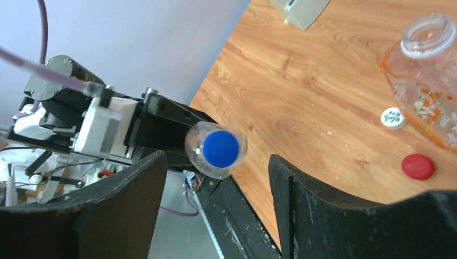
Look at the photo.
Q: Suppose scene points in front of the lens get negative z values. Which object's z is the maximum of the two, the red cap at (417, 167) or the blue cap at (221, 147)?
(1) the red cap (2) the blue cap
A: 2
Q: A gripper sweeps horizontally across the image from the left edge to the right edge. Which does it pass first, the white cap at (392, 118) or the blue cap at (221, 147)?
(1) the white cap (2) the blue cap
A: 2
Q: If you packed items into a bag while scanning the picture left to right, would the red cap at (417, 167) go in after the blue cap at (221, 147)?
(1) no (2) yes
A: 2
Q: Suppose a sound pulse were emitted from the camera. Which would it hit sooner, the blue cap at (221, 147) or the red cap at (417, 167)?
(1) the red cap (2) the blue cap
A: 2
